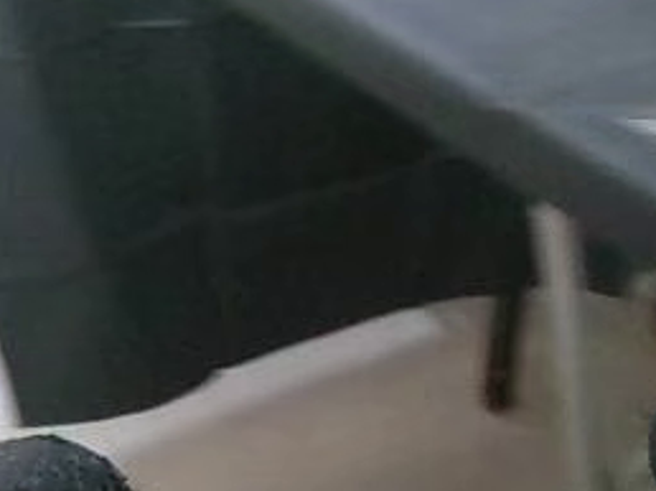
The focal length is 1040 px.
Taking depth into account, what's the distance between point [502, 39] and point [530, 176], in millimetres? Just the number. 57
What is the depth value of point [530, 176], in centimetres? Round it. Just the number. 27
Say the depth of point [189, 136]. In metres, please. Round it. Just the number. 0.88
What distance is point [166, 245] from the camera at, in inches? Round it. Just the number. 36
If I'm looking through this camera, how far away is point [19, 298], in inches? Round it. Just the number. 35
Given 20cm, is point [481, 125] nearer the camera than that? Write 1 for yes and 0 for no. 0
